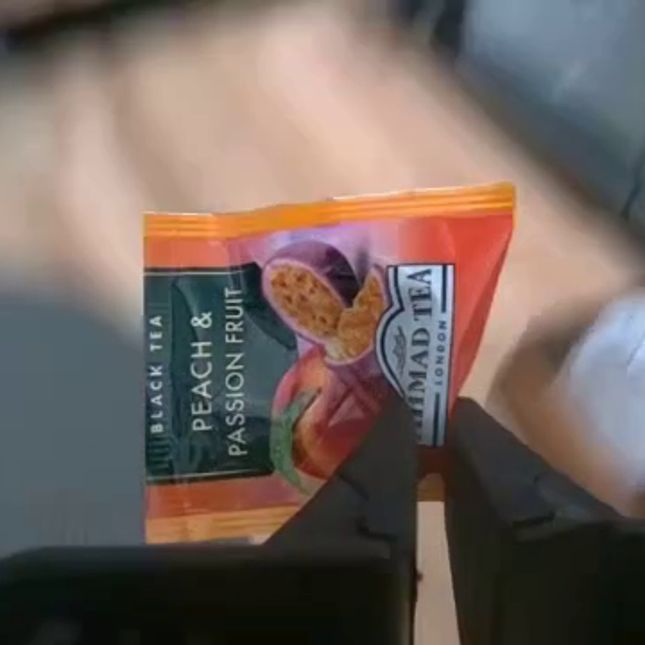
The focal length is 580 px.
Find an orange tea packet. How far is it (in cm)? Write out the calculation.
Pixel: (319, 298)
Edges: (146, 366), (472, 362)
Apparent size = sqrt((472 - 146)**2 + (366 - 362)**2) = 326 px
Real size ~ 6.1 cm
Depth = focal length * real size / apparent size = 580 * 6.1 / 326 = 10.9 cm
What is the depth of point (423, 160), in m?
0.398
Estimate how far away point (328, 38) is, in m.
0.462
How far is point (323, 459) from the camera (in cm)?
10.9
